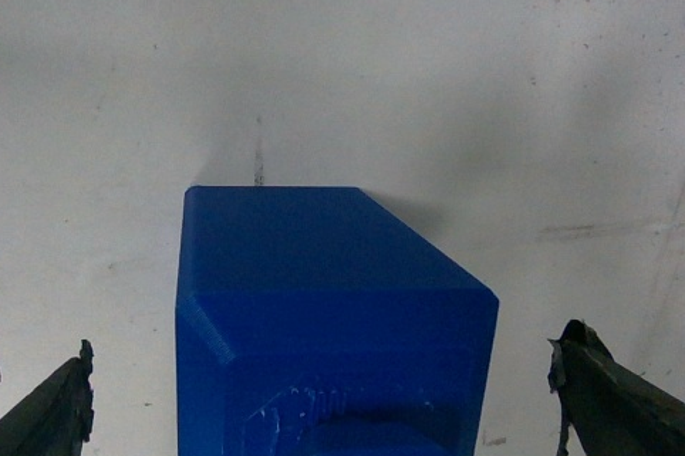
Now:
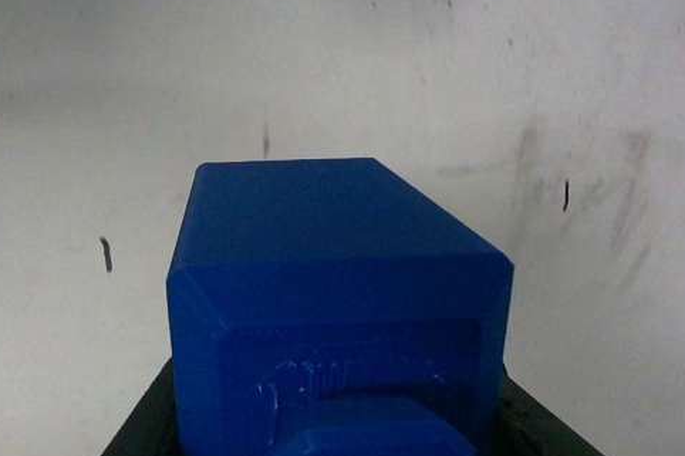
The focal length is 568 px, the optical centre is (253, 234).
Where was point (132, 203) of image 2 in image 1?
[30, 278]
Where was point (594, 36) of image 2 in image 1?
out of view
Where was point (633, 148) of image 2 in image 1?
out of view
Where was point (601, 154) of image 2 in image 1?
out of view
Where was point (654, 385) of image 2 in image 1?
out of view
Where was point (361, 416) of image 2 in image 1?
on the gripper
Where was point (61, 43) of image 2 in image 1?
out of view
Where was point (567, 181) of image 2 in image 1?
out of view
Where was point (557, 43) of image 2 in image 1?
out of view
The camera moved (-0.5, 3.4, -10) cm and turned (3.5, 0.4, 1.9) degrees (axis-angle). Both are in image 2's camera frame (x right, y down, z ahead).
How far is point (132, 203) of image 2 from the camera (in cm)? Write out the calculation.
Same point in image 1: (30, 278)
Lens distortion: small
Without the rotation = (30, 278) rotated by (-3.5, -0.4, -1.9) degrees = (26, 321)
Disparity in y = 321 - 203 = 118 px
Pixels from centre = 321 - 234 = 87 px
Depth = (focal length * move down - pixels from centre * move ahead) / disparity = (568 * 3.4 - 87 * (-10)) / 118 = (1931.2 - (-870)) / 118 = 2801.2 / 118 = 23.7 cm
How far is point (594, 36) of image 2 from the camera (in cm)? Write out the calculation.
Same point in image 1: out of view, so can't triangulate
Estimated depth: about 25.0 cm
